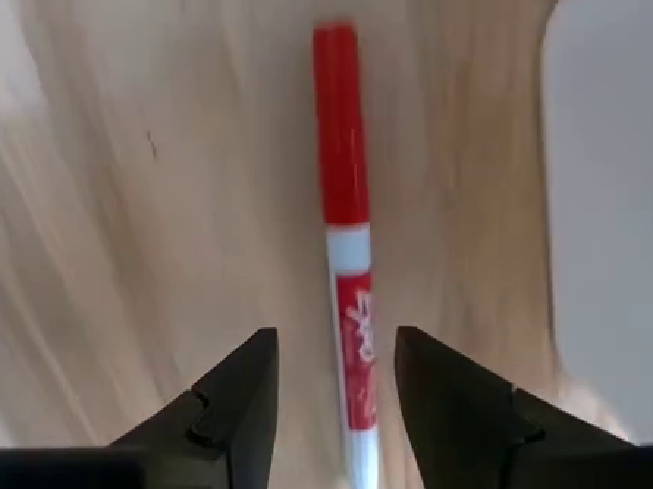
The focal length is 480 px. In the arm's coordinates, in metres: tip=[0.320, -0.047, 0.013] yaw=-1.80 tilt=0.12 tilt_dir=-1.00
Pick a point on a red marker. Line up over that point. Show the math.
Red marker: pixel (344, 190)
Going straight down, the gripper lands at: (329, 315)
Gap right in the image: about 0.002 m
Gap up in the image: about 0.034 m
Image right, in the arm's axes = (cos(yaw), sin(yaw)) = (cos(-1.80), sin(-1.80)) = (-0.227, -0.974)
Image up, in the arm's axes = (-sin(yaw), cos(yaw)) = (0.974, -0.227)
Move = gap right * image right + gap up * image up = 0.002 * (-0.227, -0.974) + 0.034 * (0.974, -0.227) = (0.033, -0.010) m
Target = tip + move = (0.320, -0.047) + (0.033, -0.010) = (0.353, -0.057) m
Distance to move = sqrt(0.033^2 + (-0.010)^2) = 0.034 m
Already lined up (within 0.02 m)? 0.034 >= 0.02, so no
